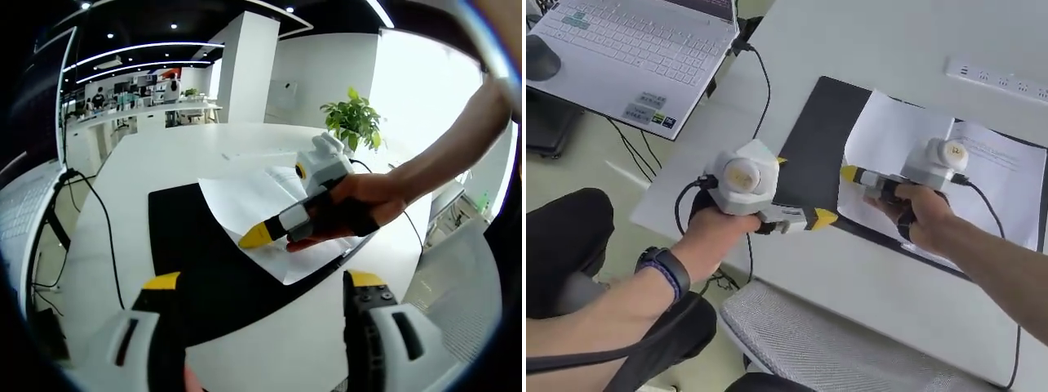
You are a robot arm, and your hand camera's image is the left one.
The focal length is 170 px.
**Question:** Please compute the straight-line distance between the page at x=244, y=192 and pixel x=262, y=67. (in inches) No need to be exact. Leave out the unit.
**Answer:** 118

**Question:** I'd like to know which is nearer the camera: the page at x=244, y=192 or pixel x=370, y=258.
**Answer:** pixel x=370, y=258

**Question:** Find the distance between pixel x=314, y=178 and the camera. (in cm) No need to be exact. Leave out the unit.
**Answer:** 21

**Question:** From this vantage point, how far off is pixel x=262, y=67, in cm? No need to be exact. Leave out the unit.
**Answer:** 238

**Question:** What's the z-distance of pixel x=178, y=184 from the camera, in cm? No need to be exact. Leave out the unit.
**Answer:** 37

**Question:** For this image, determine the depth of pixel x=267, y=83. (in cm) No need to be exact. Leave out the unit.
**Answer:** 264

